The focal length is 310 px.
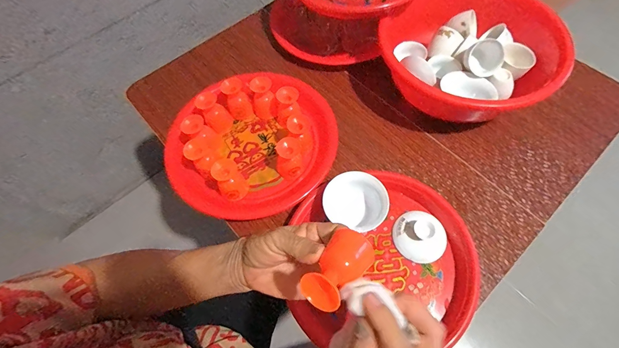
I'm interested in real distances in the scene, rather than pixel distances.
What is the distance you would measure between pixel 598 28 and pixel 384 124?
1.958m

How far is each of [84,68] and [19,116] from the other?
17.9 cm

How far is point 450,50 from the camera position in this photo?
0.514m

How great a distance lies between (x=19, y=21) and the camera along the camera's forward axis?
64.4cm

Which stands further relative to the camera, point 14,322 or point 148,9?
point 148,9

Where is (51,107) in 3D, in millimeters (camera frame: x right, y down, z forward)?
(-617, -159, 786)

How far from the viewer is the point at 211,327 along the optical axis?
0.479 m

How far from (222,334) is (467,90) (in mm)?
520

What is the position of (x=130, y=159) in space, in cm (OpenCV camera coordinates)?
(-57.5, -4.6, 104.1)

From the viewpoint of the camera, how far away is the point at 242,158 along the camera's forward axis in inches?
19.79

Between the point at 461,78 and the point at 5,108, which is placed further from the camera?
the point at 5,108

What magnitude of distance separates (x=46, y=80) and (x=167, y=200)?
1.804 feet

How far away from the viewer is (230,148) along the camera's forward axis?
0.512 meters

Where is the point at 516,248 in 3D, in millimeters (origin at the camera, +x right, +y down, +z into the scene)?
(279, 101, 409)

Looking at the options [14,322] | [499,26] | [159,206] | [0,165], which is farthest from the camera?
[159,206]

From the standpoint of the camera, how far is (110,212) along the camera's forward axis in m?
1.102

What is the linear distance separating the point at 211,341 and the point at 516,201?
0.479 meters

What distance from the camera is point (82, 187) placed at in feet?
3.294

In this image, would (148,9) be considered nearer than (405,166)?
No

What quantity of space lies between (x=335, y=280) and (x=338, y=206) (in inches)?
6.86

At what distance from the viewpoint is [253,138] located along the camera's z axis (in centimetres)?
51.6

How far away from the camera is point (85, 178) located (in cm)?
99.4

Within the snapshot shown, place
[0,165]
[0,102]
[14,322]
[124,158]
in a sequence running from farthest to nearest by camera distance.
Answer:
[124,158], [0,165], [0,102], [14,322]
